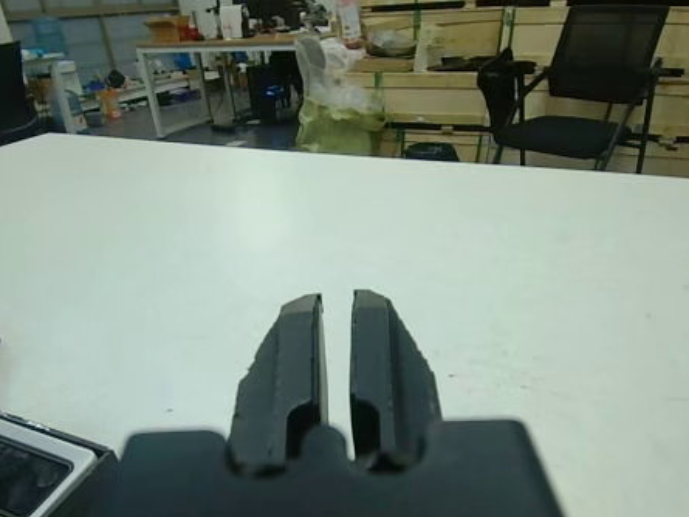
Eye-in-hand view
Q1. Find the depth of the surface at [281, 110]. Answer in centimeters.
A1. 382.5 cm

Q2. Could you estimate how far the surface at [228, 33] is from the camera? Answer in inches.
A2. 140.8 in

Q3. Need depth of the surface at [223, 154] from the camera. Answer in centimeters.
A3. 69.6 cm

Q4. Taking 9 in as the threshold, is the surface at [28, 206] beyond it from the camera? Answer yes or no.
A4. Yes

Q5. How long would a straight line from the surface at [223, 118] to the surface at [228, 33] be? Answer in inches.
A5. 25.5 in

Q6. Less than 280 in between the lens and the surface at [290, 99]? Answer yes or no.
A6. Yes

